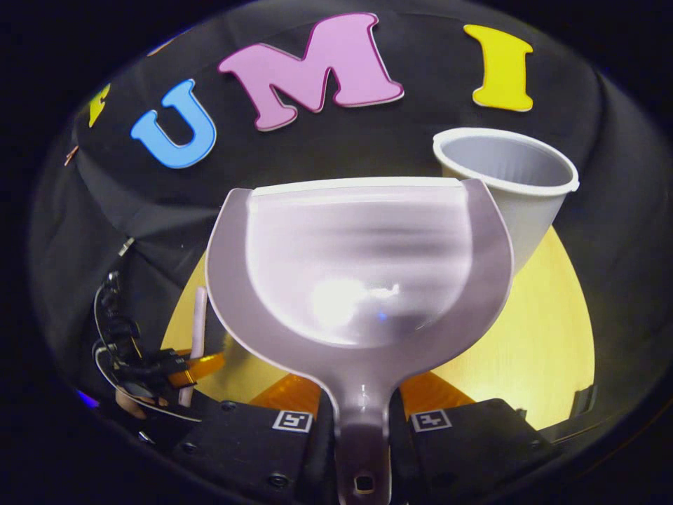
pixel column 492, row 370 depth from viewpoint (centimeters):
17.1
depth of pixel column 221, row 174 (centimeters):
44.3
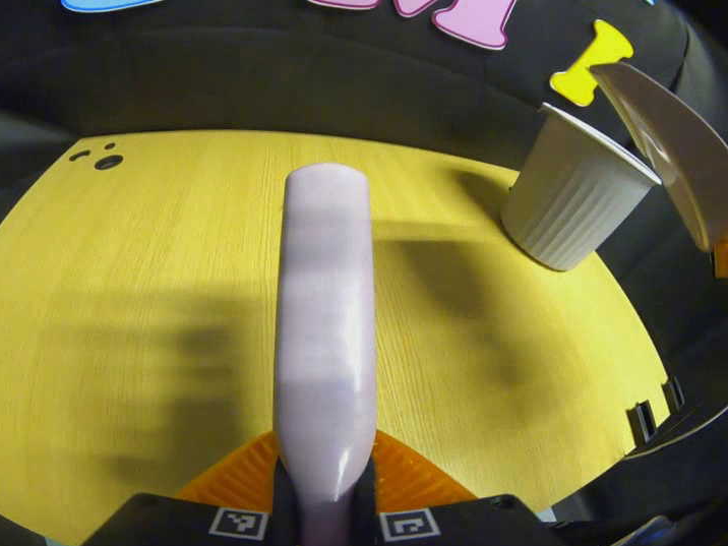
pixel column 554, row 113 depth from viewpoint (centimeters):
34.6
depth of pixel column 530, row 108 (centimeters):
56.7
